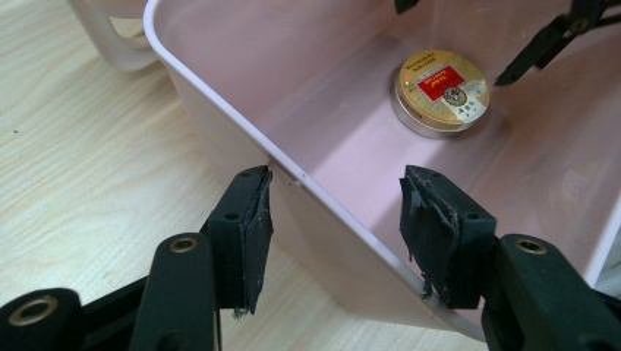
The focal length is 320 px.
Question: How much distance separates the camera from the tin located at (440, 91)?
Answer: Roughly 234 millimetres

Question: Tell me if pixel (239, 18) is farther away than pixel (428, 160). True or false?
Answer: False

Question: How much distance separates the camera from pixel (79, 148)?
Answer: Roughly 216 millimetres

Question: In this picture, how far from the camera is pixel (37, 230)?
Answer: Roughly 193 millimetres

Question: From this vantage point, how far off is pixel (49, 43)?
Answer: Roughly 248 millimetres

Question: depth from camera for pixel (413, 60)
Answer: Roughly 243 millimetres

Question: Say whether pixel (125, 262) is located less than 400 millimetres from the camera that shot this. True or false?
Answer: True

